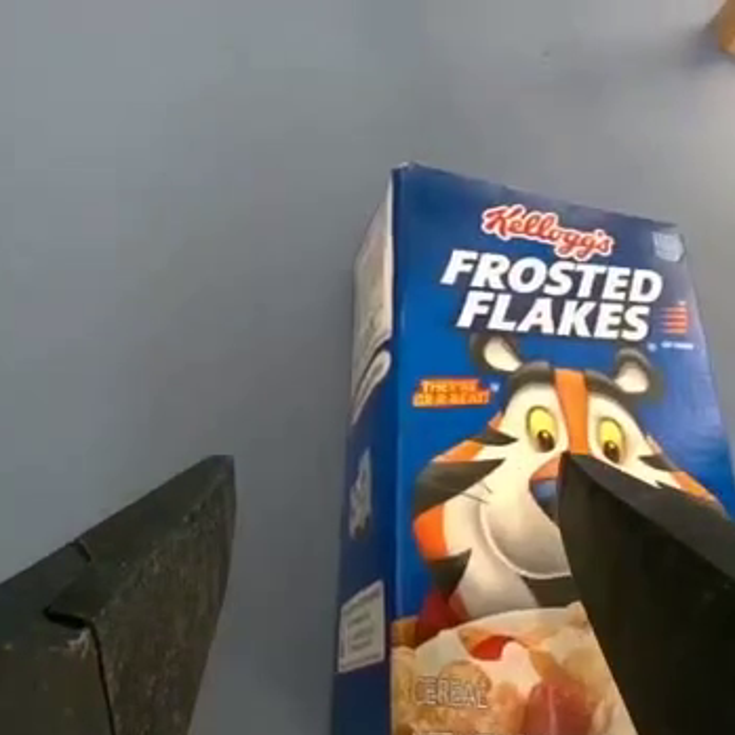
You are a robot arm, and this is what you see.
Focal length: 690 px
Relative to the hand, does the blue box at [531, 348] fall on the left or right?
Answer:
Right
